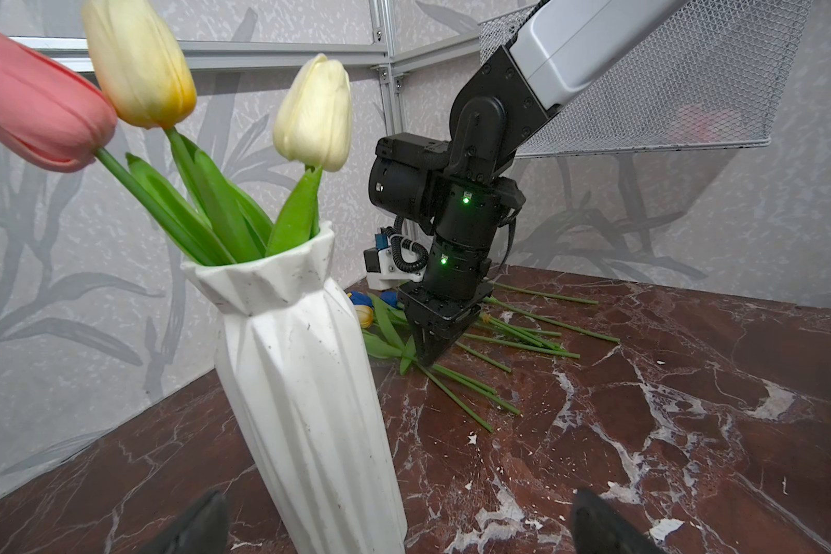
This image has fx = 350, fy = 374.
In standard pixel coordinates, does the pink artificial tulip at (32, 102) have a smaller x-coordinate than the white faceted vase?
yes
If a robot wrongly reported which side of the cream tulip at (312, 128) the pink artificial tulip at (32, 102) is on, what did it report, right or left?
right
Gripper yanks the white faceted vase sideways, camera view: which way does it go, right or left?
right
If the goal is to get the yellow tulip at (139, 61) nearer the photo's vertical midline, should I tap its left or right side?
left
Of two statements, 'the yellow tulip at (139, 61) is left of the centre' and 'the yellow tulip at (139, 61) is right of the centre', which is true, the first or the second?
the first
